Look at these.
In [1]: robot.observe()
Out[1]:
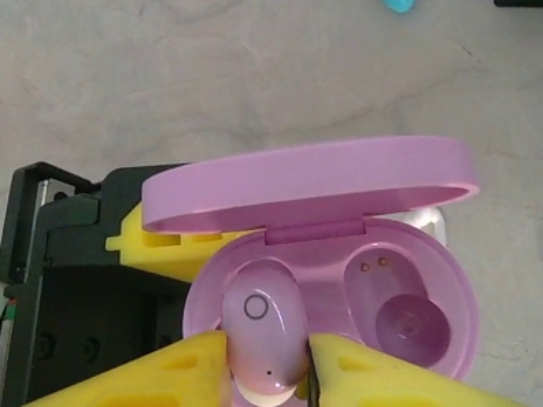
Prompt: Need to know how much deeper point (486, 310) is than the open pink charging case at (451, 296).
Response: I'd say 0.216 meters.

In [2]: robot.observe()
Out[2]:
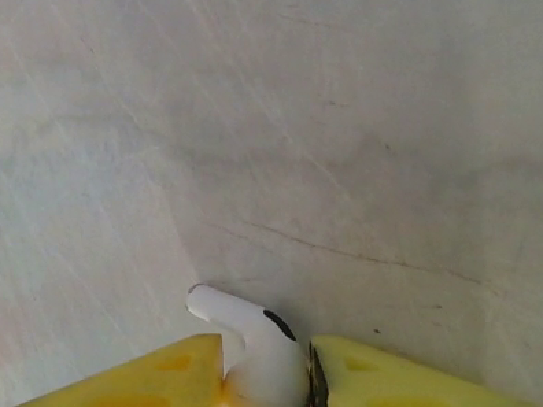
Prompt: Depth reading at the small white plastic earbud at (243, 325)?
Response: The depth is 0.100 meters.

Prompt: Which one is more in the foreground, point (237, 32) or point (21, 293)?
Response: Point (237, 32).

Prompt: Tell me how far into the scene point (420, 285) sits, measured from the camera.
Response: It's 0.080 meters away.

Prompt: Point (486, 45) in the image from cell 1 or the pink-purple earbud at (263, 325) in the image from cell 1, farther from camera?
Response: Point (486, 45) in the image from cell 1 lies farther out.

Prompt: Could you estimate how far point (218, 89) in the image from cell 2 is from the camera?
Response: Roughly 0.094 meters from the viewpoint.

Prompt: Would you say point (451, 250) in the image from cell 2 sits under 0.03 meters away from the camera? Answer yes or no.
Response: no

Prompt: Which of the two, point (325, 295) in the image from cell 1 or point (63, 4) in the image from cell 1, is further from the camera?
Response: Point (63, 4) in the image from cell 1 sits farther back.

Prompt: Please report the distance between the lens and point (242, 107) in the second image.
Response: Approximately 0.092 meters.

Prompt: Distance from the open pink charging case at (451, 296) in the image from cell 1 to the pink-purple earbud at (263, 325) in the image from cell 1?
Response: I'd say 0.040 meters.

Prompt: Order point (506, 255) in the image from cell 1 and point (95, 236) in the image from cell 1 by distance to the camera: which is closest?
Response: Point (95, 236) in the image from cell 1 is nearer the lens.

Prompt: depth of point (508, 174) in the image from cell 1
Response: Roughly 0.332 meters from the viewpoint.

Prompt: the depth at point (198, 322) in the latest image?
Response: Around 0.116 meters.

